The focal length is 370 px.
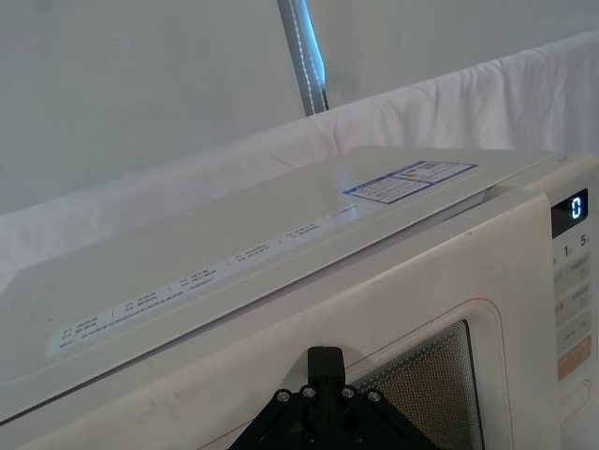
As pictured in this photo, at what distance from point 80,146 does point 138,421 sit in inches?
24.77

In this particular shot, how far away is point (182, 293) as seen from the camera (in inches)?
8.49

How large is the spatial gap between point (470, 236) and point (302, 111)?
639mm

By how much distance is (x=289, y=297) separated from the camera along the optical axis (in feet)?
0.612

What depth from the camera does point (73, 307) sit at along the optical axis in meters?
0.238

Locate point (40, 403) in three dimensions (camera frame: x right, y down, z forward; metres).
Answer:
(-0.117, 0.079, 0.164)

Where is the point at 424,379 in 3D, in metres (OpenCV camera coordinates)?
(0.069, 0.086, 0.207)

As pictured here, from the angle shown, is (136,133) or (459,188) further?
(136,133)

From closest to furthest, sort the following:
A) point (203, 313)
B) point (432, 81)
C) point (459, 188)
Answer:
point (203, 313) → point (459, 188) → point (432, 81)

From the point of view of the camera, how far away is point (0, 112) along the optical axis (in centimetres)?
58.9

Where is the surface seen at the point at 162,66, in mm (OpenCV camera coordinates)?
(-254, -291, 670)

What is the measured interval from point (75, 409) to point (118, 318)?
5.6 cm

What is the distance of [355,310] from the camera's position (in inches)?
7.19

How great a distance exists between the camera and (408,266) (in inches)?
7.44

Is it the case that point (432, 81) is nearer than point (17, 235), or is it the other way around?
point (17, 235)

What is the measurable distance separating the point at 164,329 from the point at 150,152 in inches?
22.90

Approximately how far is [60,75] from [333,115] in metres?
0.462

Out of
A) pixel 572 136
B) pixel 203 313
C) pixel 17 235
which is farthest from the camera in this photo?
pixel 572 136

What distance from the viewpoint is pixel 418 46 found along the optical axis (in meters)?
0.872

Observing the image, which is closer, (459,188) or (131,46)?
(459,188)

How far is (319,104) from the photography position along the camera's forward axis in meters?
0.789

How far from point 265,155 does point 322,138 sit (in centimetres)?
9.1

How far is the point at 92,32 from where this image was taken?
618 millimetres
